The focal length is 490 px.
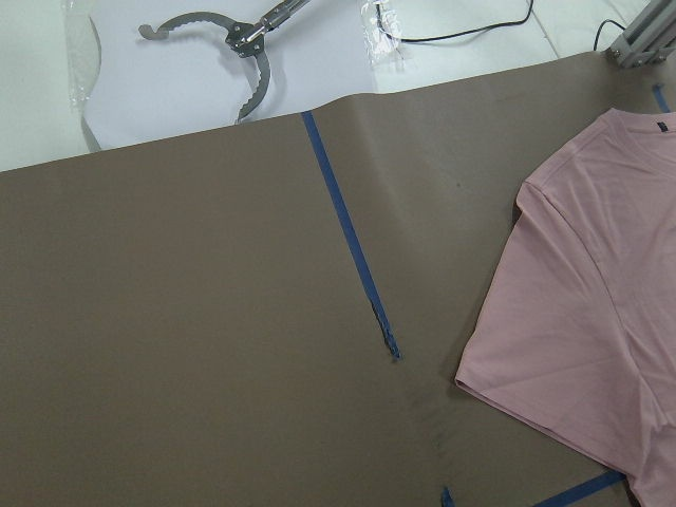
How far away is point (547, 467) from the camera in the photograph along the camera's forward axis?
0.402 meters

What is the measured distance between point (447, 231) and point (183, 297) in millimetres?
244

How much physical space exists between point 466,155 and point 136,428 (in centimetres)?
38.4

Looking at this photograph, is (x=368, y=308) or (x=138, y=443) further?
(x=368, y=308)

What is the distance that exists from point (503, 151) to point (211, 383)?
0.358m

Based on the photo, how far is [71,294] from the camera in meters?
0.396

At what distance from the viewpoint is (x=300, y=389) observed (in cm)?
39.6

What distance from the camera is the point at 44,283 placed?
1.299 ft

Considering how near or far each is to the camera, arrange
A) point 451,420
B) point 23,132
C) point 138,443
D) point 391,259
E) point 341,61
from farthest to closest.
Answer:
1. point 341,61
2. point 23,132
3. point 391,259
4. point 451,420
5. point 138,443

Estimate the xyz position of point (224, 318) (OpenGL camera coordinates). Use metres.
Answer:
(-0.094, -0.051, -0.406)

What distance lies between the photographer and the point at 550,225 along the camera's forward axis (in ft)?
1.574

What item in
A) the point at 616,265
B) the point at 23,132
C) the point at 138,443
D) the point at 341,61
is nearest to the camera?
the point at 138,443

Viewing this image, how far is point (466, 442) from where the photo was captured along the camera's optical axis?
0.400 meters

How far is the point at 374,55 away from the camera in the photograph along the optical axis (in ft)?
2.125

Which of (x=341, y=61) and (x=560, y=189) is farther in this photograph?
(x=341, y=61)

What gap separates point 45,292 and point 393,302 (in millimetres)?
286

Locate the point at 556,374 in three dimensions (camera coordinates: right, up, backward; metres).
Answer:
(0.190, -0.103, -0.429)

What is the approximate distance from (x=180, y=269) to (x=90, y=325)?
8.1cm

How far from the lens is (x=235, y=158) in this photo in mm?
456

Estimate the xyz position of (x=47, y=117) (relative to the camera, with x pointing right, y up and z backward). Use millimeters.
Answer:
(-332, 158, -557)

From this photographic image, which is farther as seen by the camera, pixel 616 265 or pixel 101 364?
pixel 616 265

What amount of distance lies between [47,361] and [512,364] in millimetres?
378

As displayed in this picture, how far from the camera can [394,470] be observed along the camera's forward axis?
0.385 metres
